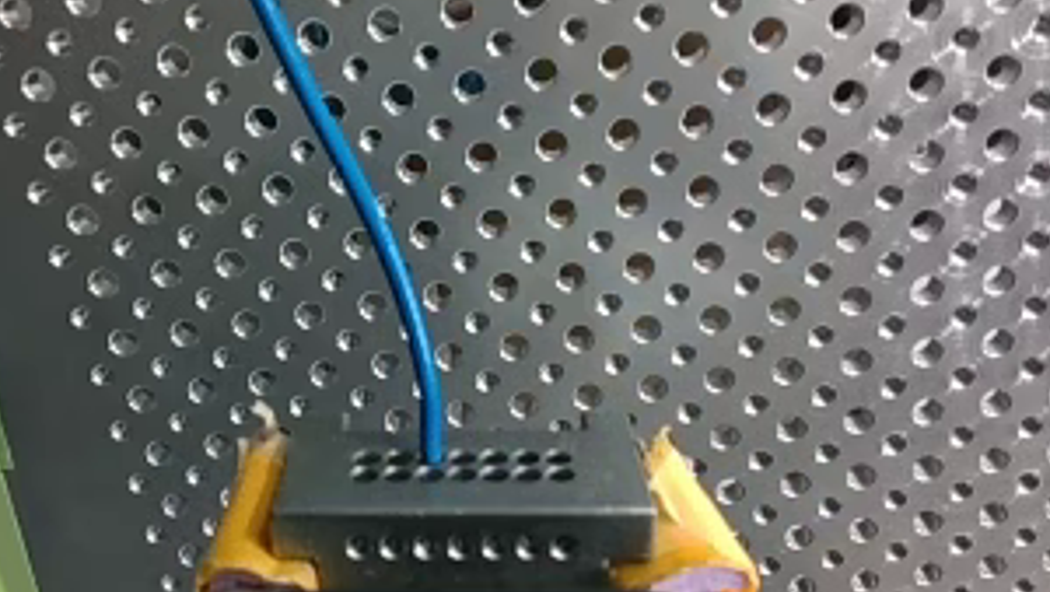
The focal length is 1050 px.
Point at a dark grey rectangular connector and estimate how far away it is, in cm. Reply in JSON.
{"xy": [516, 520], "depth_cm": 11.6}
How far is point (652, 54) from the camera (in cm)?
28.6
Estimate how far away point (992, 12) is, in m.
0.277
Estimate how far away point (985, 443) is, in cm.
32.7
